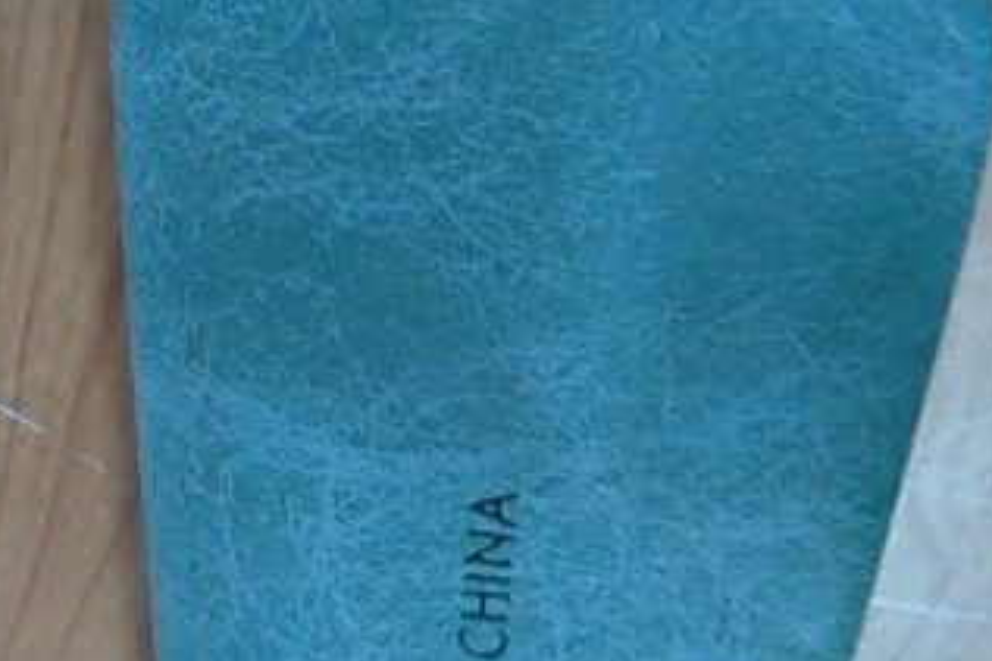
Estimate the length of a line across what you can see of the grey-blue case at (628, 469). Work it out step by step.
True size: about 6.3 cm
Opposite edges: (142, 469), (902, 469)
Apparent size = 902 - 142 = 760 px
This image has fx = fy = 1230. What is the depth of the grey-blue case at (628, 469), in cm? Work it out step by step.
Depth = focal length * true size / apparent size = 1230 * 6.3 / 760 = 10.2 cm
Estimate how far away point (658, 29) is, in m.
0.084
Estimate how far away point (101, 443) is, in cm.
14.8
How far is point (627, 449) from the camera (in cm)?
9.9
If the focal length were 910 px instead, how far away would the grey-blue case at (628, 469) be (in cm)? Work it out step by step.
Depth = focal length * true size / apparent size = 910 * 6.3 / 760 = 7.5 cm
